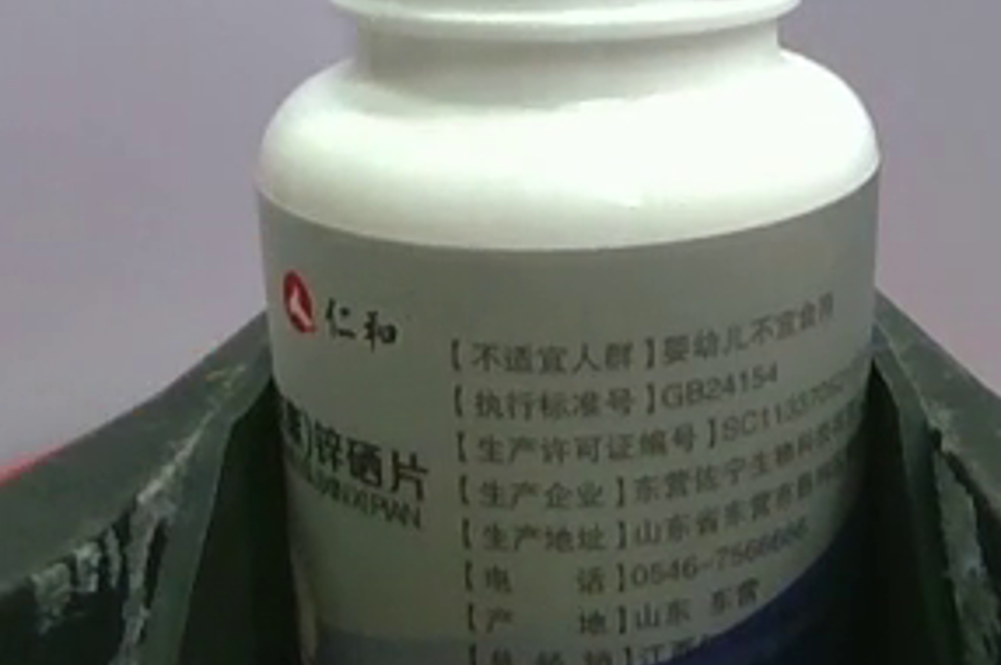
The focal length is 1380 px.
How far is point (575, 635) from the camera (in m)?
0.098
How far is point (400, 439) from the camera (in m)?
0.097
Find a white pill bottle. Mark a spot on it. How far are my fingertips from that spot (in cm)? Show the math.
Where the fingertips would meet: at (590, 319), depth ≈ 14.9 cm
White pill bottle: at (572, 215), depth ≈ 9.2 cm
Ahead = object depth - fingertip depth = 9.2 - 14.9 = -5.7 cm
Right of the fingertips ≈ 0.1 cm
Down from the fingertips ≈ -1.4 cm
Distance = sqrt(ahead^2 + right^2 + down^2) = sqrt((-5.7)^2 + 0.1^2 + (-1.4)^2) = 5.9 cm
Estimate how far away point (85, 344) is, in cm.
98.9
